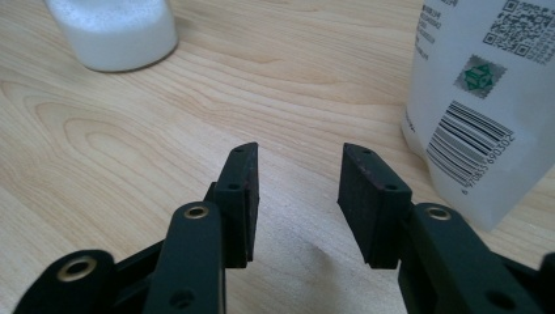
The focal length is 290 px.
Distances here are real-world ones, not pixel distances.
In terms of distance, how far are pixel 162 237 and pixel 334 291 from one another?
7.7 centimetres

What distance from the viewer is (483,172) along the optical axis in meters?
0.116

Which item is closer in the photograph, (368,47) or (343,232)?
(343,232)

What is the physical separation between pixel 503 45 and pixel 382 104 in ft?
0.292

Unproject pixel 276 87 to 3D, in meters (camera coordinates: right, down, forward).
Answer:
(0.000, -0.048, 0.198)

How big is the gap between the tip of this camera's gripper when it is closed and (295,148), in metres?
0.050

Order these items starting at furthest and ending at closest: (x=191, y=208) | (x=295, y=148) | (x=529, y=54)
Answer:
(x=295, y=148)
(x=529, y=54)
(x=191, y=208)

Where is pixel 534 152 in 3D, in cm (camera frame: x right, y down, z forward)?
(9.1, -0.2, 10.0)

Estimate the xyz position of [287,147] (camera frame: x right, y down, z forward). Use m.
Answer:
(0.006, -0.005, 0.161)

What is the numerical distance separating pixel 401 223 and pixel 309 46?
0.192 meters

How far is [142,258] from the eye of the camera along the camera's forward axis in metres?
0.063

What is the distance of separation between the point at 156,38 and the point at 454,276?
0.221 m

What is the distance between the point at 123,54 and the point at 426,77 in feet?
0.627

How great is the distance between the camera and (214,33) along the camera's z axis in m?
0.246

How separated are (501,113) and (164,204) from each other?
14.7 centimetres

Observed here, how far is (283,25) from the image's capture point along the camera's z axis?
0.256 metres

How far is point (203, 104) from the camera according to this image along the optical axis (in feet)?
0.609

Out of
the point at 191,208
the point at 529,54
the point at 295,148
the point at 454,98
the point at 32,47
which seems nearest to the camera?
the point at 191,208

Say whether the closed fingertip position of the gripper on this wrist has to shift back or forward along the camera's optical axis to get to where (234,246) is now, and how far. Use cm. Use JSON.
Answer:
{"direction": "back", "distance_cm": 3.7}

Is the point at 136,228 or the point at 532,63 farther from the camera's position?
the point at 136,228

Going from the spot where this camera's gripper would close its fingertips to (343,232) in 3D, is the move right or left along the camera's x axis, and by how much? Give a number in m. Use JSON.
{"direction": "right", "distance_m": 0.021}

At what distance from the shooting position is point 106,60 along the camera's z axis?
0.198m

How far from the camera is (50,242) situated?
12.4cm

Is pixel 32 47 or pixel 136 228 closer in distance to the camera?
pixel 136 228

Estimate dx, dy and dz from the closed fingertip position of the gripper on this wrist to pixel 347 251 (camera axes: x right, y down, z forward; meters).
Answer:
(0.022, 0.034, 0.010)

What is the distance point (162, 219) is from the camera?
132mm

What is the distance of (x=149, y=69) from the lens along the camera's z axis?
210 mm
